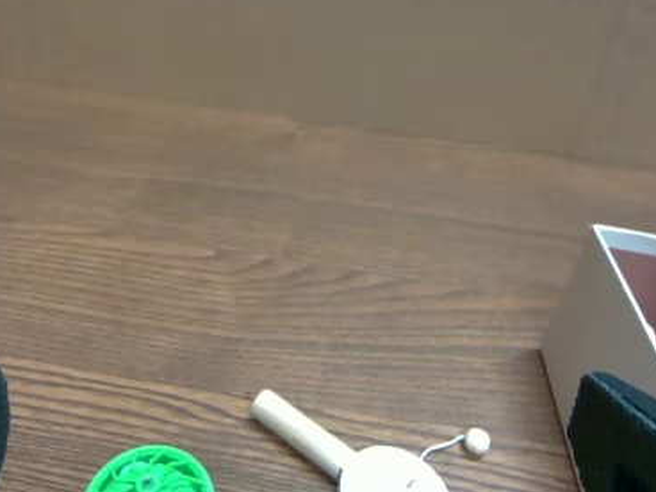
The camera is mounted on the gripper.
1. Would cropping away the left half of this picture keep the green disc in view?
no
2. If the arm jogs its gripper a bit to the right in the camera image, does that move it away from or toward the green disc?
away from
